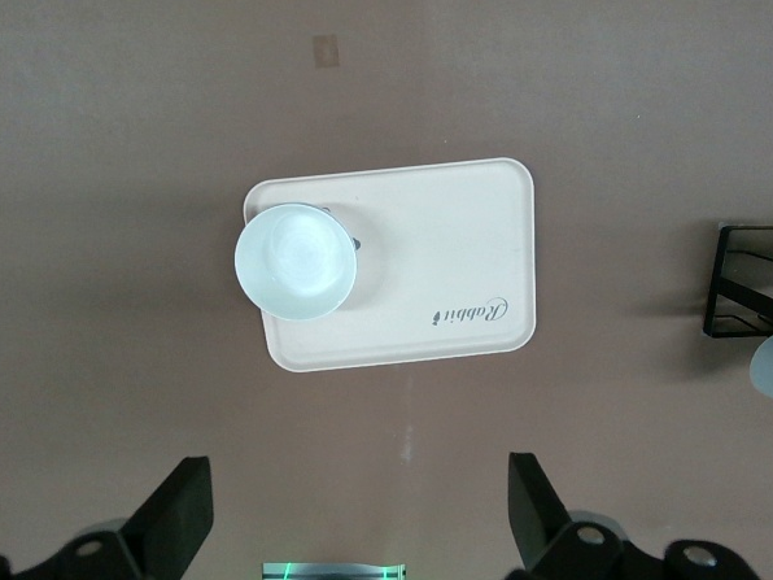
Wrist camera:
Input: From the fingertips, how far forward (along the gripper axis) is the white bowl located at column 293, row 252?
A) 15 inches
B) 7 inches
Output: A
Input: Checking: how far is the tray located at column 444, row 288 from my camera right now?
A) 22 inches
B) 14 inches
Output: A
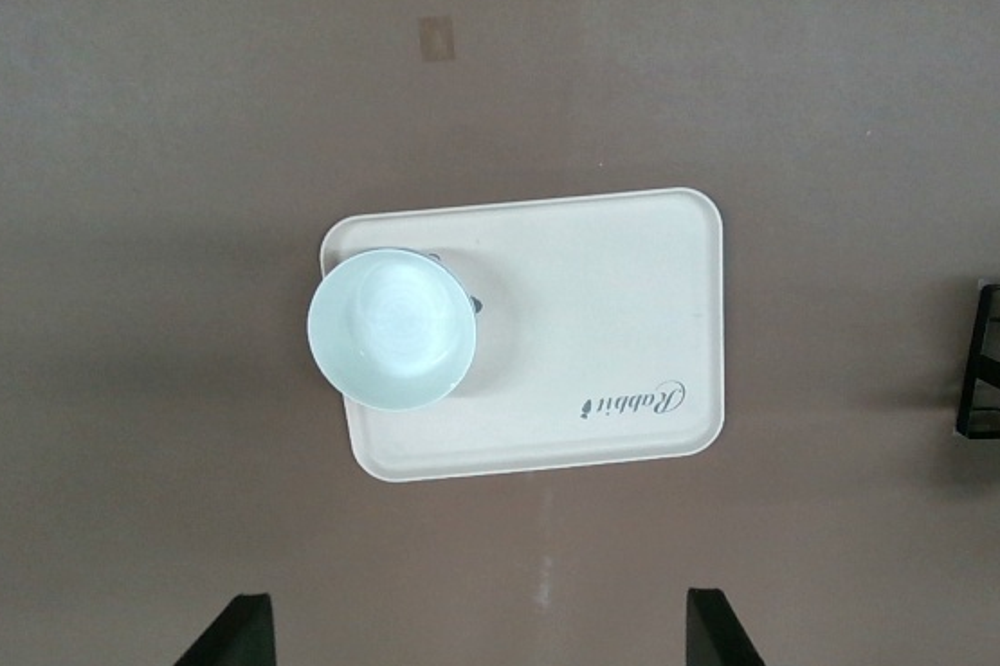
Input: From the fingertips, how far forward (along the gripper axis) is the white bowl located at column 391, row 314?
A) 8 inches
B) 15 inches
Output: B
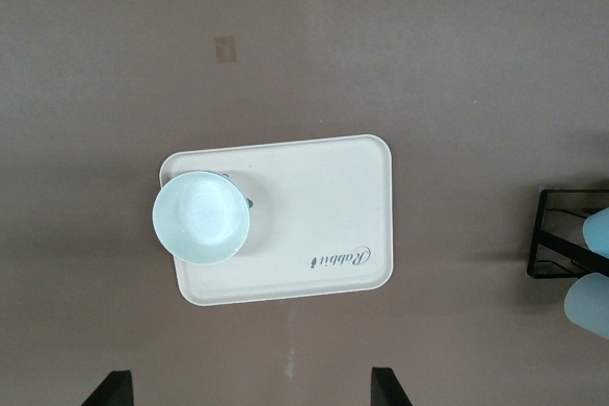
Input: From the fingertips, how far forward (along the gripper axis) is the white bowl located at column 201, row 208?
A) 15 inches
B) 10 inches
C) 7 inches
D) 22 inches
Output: A
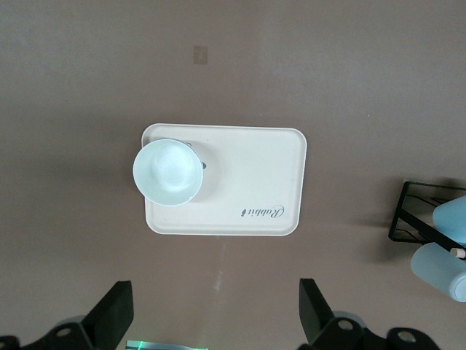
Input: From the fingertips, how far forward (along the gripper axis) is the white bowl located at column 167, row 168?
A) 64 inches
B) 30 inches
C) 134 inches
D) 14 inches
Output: D
